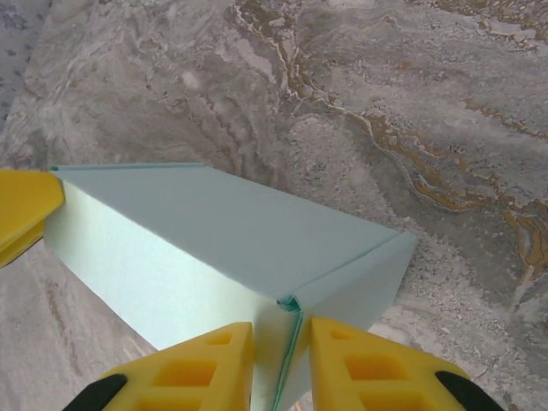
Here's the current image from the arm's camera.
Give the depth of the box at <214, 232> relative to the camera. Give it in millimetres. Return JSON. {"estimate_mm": 127}
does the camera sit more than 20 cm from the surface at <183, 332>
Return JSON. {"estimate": false}
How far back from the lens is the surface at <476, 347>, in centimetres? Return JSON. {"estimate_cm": 15.7}
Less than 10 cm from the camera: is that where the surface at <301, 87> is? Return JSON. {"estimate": false}
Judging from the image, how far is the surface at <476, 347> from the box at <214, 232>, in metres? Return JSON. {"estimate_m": 0.131}
